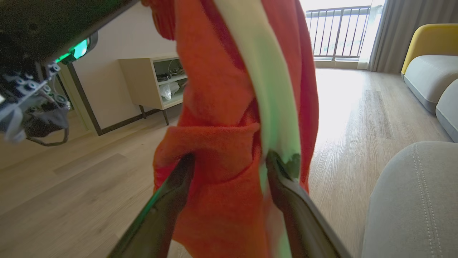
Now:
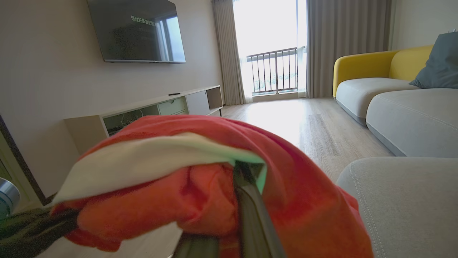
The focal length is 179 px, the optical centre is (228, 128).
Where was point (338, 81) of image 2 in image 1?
[413, 55]
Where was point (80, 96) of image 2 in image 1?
[134, 38]
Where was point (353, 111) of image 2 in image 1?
[423, 93]
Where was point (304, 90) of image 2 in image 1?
[366, 61]
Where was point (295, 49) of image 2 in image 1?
[368, 8]
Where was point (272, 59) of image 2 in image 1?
[337, 18]
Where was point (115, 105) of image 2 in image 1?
[164, 52]
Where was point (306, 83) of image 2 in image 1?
[372, 53]
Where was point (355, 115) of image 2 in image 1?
[423, 98]
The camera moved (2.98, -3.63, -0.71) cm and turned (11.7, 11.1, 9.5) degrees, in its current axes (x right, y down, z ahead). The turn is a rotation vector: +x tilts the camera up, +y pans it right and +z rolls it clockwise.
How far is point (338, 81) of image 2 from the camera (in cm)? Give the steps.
Same point in image 1: (413, 55)
Lens distortion: too large to triangulate
Depth ≈ 235.7 cm
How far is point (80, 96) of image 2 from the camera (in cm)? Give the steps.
Same point in image 1: (134, 38)
Lens distortion: small
With the camera's turn undone = (134, 38) rotated by (-11.7, -11.1, -9.5) degrees = (81, 91)
Disparity in y = 91 - 96 = -5 px, too small to triangulate
Depth ≈ 130.9 cm
